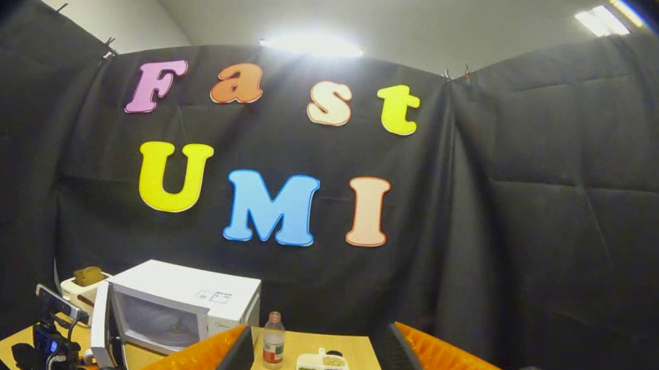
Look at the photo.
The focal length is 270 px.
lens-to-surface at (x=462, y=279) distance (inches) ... 29.6
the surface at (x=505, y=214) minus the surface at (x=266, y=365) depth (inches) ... 6.1
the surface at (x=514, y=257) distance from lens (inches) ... 25.3
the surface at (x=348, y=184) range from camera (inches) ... 38.7
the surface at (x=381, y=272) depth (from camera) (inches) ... 37.0
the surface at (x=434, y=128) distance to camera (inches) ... 41.1
